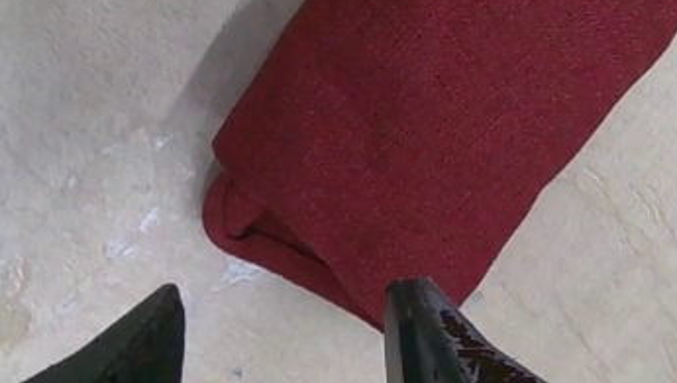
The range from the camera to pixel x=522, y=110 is 19.7 centimetres.
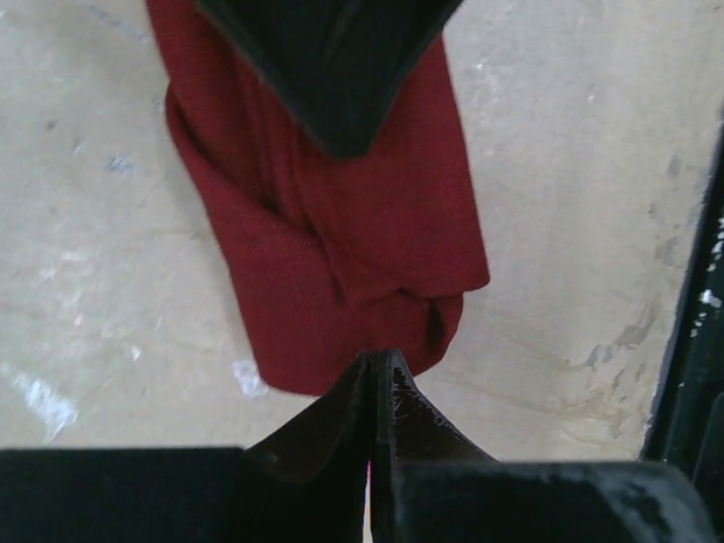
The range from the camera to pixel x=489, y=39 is 17.5 centimetres.
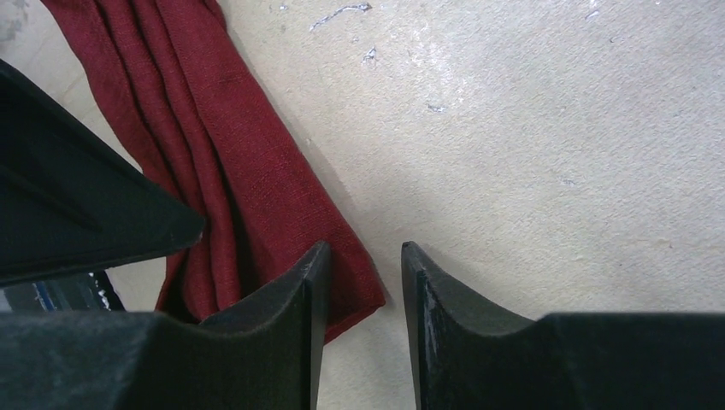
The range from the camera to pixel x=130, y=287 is 24.3 centimetres.
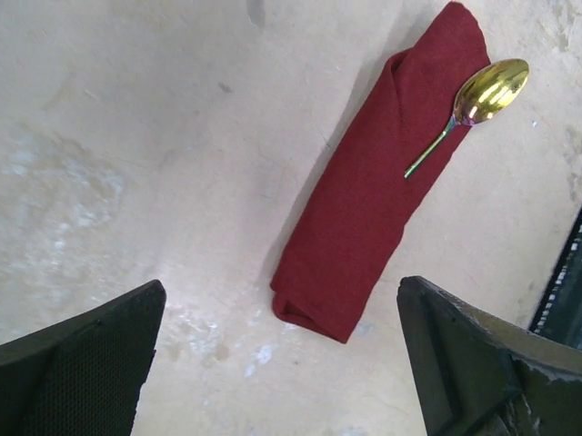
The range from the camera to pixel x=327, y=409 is 35.0 centimetres.
